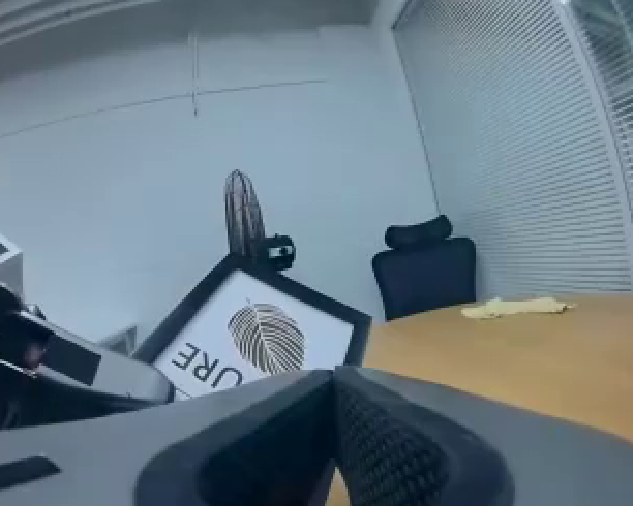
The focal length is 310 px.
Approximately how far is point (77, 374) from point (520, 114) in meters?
1.367

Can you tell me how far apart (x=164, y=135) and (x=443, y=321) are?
1890 millimetres

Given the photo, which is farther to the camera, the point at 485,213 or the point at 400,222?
the point at 400,222

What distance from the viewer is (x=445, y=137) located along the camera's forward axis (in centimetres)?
150.3

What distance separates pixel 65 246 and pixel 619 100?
2.765 meters

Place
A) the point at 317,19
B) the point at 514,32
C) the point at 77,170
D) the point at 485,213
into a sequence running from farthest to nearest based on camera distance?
1. the point at 317,19
2. the point at 77,170
3. the point at 485,213
4. the point at 514,32

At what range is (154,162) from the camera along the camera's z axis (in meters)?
1.803

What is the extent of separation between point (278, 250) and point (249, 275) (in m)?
1.111

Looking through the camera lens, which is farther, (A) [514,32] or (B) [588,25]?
(A) [514,32]

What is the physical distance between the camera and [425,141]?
1730mm

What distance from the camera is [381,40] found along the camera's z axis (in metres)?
1.885

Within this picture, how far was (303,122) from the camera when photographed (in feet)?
6.221

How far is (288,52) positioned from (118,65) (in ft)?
3.997

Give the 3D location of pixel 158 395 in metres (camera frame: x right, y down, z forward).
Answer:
(-0.094, 0.087, 0.173)

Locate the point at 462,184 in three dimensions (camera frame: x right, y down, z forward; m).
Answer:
(0.746, -0.339, 1.467)

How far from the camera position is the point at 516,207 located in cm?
112.7

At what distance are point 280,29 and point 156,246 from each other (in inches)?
67.75

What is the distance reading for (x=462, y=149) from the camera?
1397 mm

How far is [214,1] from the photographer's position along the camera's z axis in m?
1.854

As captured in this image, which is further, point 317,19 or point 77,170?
point 317,19

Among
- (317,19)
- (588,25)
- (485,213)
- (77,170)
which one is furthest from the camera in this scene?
(317,19)

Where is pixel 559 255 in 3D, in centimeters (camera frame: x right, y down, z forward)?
(87.6, 3.0, 95.1)

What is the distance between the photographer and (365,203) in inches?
75.02
